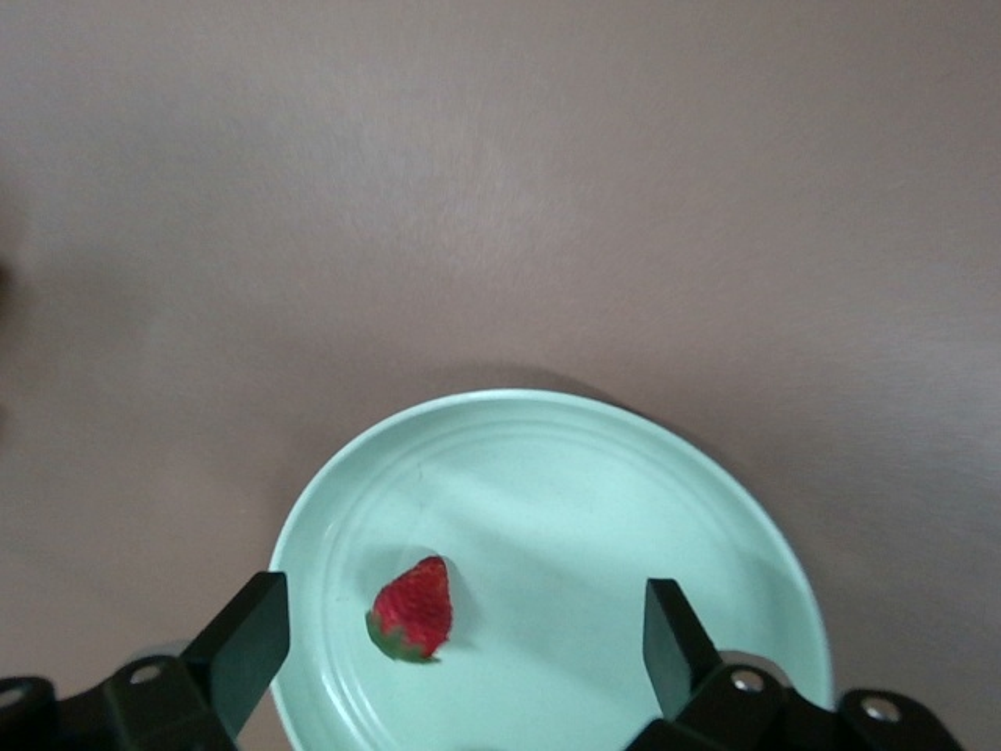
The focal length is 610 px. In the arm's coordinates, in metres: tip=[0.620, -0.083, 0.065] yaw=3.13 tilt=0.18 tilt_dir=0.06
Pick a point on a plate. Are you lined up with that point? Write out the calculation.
Plate: pixel (626, 501)
Spot straight below the gripper: (510, 528)
Error right in the picture ≈ 0.043 m
Error up in the picture ≈ 0.012 m
Picture right, in the arm's axes = (cos(yaw), sin(yaw)) = (cos(3.13), sin(3.13)) = (-1.000, 0.012)
Picture up, in the arm's axes = (-sin(yaw), cos(yaw)) = (-0.012, -1.000)
Move = error right × picture right + error up × picture up = 0.043 × (-1.000, 0.012) + 0.012 × (-0.012, -1.000) = (-0.043, -0.011) m
Goal = tip + move = (0.620, -0.083) + (-0.043, -0.011) = (0.577, -0.094) m
Distance to move = √((-0.043)² + (-0.011)²) = 0.044 m
Lined up (within 0.02 m)? 0.044 ≥ 0.02, so no
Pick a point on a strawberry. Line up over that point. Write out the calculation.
Strawberry: pixel (415, 606)
Spot straight below the gripper: (510, 528)
Error right in the picture ≈ -0.034 m
Error up in the picture ≈ -0.026 m
Picture right, in the arm's axes = (cos(yaw), sin(yaw)) = (cos(3.13), sin(3.13)) = (-1.000, 0.012)
Picture up, in the arm's axes = (-sin(yaw), cos(yaw)) = (-0.012, -1.000)
Move = error right × picture right + error up × picture up = -0.034 × (-1.000, 0.012) + (-0.026) × (-0.012, -1.000) = (0.034, 0.026) m
Goal = tip + move = (0.620, -0.083) + (0.034, 0.026) = (0.654, -0.057) m
Distance to move = √(0.034² + 0.026²) = 0.043 m
Lined up before moving (within 0.02 m)? 0.043 ≥ 0.02, so no
